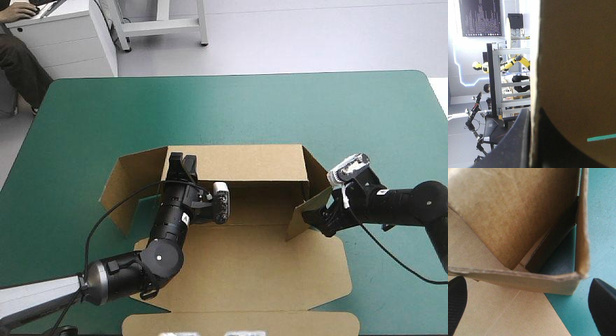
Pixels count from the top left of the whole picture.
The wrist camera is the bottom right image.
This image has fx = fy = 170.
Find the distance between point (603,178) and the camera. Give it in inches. 10.6 inches
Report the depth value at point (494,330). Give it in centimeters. 23.1 centimeters
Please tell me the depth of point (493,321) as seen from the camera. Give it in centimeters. 23.4 centimeters
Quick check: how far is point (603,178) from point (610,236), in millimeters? 95 millimeters
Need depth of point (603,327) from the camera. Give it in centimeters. 10.6 centimeters
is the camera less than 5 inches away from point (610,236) no
